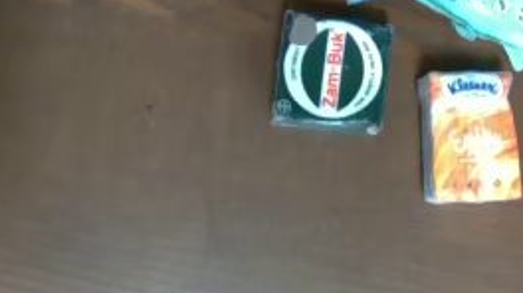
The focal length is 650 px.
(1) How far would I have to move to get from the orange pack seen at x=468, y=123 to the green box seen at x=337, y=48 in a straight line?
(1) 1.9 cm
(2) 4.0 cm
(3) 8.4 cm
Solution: 3
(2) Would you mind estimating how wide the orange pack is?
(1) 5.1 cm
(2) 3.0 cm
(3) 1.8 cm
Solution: 1
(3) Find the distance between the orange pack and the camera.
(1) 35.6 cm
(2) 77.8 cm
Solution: 1
